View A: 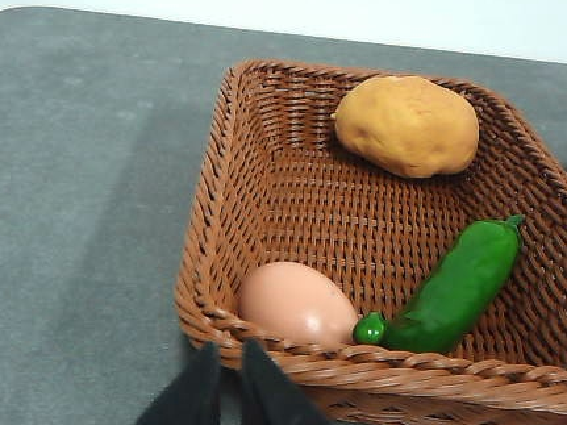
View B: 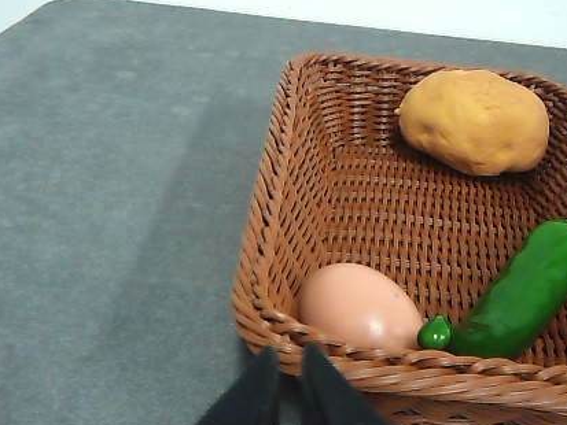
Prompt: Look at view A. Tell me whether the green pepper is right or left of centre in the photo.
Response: right

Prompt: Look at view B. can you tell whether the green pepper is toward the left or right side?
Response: right

